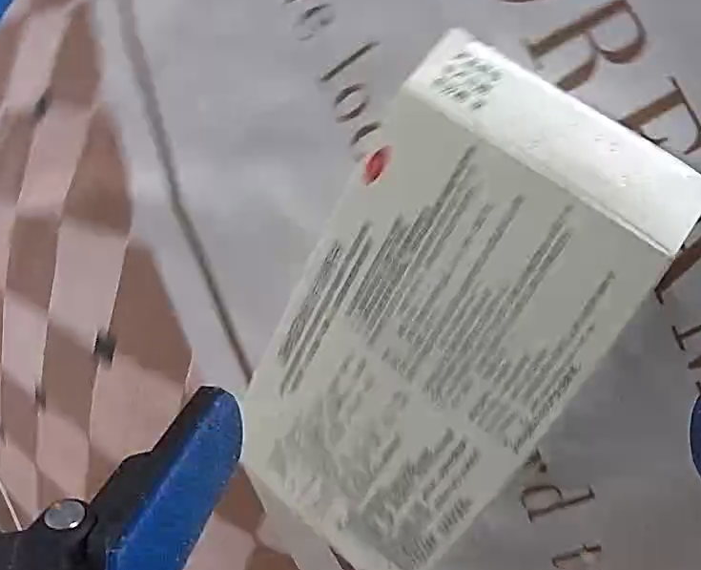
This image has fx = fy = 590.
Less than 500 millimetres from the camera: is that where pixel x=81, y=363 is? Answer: Yep
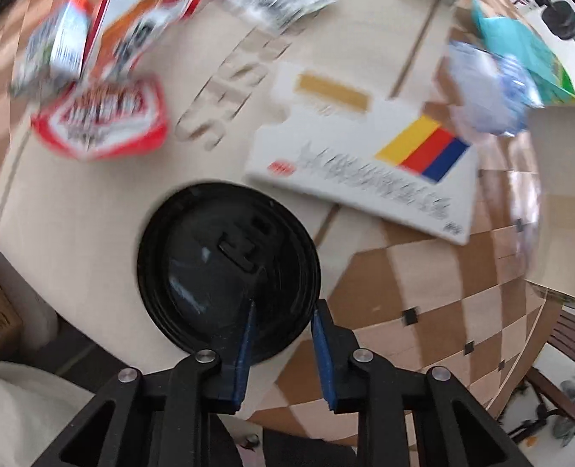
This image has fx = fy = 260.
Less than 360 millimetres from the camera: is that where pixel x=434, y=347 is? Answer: Yep
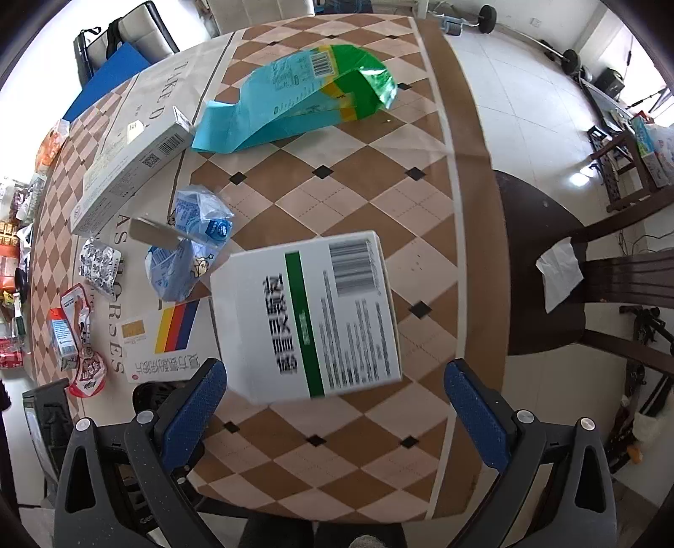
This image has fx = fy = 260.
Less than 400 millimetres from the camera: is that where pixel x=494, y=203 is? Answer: Yep
